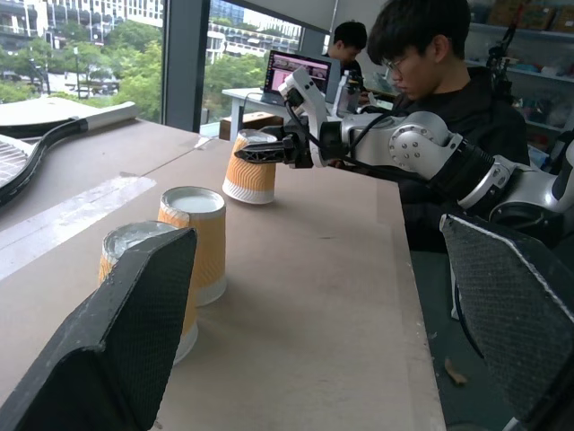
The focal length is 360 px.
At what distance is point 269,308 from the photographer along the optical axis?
1.044 feet

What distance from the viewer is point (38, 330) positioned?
246 millimetres

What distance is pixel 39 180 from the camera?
434 millimetres

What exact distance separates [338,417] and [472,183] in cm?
27.2

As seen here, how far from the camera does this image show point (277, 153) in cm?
43.6

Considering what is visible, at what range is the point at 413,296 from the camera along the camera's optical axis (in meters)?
0.373

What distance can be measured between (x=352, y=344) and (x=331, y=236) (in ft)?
0.586

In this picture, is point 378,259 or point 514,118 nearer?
point 378,259

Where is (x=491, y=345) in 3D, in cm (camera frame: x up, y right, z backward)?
(-2.8, 4.5, -7.7)

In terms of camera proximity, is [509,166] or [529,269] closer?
[529,269]

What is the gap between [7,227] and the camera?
13.44 inches

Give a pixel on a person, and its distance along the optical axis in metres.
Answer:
(448, 80), 0.842 metres

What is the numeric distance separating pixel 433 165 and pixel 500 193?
0.244ft

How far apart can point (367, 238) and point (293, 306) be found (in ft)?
0.597

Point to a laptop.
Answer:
[284, 68]

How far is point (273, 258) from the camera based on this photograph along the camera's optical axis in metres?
0.390

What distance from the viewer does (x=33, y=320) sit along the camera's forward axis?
0.253 m

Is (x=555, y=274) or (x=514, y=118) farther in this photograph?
(x=514, y=118)

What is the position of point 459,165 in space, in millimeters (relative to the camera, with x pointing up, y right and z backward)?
(53, 180, -370)
